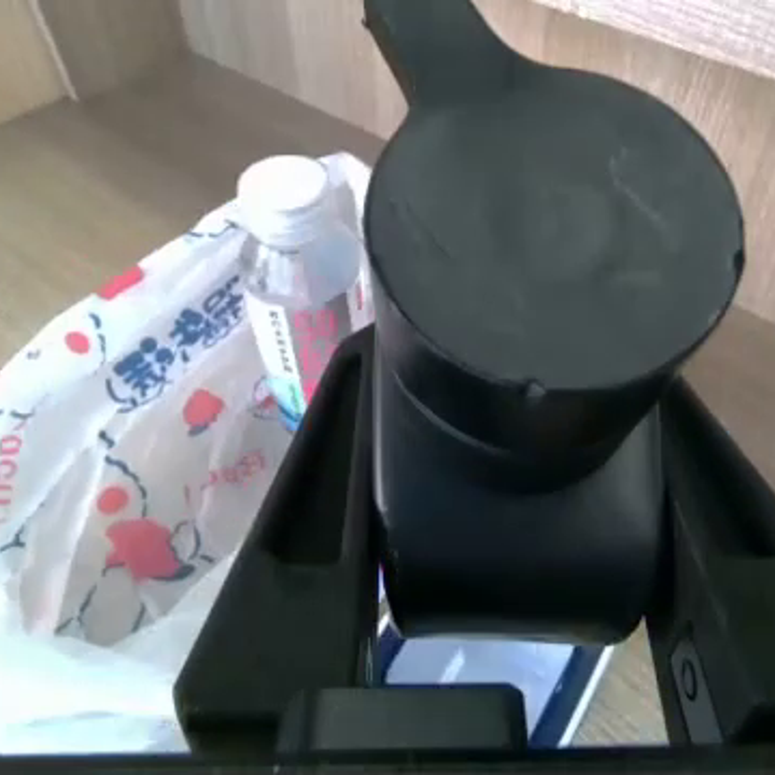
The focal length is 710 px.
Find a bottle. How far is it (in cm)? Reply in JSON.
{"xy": [300, 250], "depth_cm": 30.4}
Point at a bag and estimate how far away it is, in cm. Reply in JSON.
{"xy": [37, 562], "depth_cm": 37.7}
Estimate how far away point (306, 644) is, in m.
0.073
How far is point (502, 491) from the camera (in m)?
0.082
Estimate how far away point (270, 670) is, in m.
0.070
